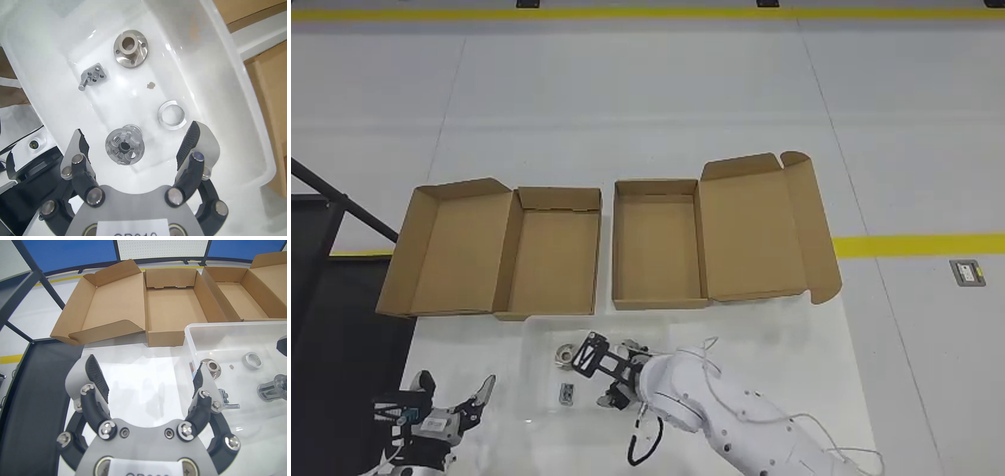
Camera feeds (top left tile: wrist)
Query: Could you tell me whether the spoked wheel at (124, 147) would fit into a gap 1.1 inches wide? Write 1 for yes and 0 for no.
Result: 0
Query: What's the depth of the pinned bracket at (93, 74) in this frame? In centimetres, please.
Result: around 18.5 centimetres
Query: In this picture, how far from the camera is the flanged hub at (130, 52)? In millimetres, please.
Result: around 166 millimetres
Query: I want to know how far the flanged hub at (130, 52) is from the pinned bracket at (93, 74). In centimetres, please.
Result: around 7.4 centimetres
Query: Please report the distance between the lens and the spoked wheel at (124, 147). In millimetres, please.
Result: around 159 millimetres
